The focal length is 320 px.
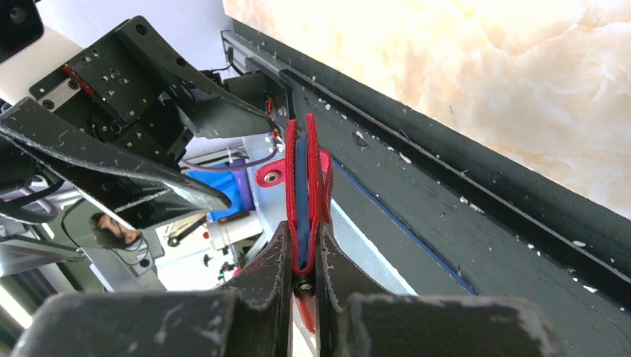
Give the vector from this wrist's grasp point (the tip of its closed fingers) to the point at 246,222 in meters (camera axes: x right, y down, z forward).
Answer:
(-0.208, 0.106, 0.838)

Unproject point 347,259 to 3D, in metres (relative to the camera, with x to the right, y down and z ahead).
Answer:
(0.009, 0.023, 0.096)

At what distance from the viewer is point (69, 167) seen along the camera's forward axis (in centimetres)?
18.6

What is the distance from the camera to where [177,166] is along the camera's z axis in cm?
25.1

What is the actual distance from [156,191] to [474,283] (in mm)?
214

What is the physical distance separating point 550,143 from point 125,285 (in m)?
0.829

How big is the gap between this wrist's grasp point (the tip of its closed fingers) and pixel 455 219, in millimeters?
118

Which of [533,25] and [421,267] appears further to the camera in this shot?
[421,267]

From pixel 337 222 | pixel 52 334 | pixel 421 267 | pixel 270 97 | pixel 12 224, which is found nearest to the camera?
pixel 52 334

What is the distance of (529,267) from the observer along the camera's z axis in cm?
17.3

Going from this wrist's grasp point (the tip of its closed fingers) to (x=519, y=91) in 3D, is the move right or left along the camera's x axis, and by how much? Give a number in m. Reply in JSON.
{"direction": "right", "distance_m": 0.101}

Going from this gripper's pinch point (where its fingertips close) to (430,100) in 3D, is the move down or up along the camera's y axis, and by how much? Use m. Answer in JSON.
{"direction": "up", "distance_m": 0.072}

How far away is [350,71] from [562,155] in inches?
7.15

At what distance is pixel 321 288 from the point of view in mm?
73

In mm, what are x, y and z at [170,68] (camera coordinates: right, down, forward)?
(-100, -78, 221)

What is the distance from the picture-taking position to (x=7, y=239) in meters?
0.626

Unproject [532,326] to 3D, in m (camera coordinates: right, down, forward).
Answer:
(0.021, 0.014, 0.031)

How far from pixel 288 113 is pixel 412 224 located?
0.802 ft

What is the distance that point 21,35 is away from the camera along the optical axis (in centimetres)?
18.7

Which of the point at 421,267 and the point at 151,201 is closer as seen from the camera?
the point at 151,201

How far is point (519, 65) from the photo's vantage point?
0.148 meters

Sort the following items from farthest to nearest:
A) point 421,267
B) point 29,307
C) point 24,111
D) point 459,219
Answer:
point 29,307 → point 421,267 → point 459,219 → point 24,111

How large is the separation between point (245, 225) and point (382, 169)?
76.9 cm

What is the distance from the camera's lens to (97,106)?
21.8 centimetres

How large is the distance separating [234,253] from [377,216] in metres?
2.970

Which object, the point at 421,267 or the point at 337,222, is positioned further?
the point at 337,222

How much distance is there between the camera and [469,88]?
17.6 cm
